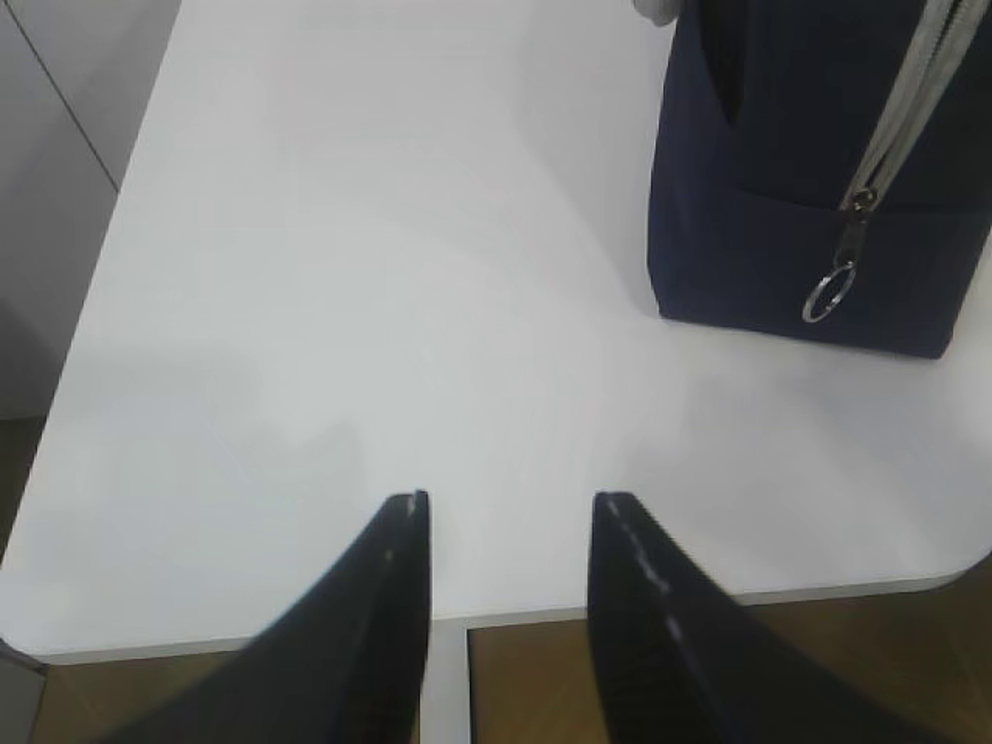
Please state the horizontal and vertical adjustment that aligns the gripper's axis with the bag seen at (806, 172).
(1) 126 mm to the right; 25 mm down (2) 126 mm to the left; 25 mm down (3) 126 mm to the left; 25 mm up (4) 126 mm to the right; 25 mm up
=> 4
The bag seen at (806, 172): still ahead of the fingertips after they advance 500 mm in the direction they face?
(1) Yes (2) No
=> 2
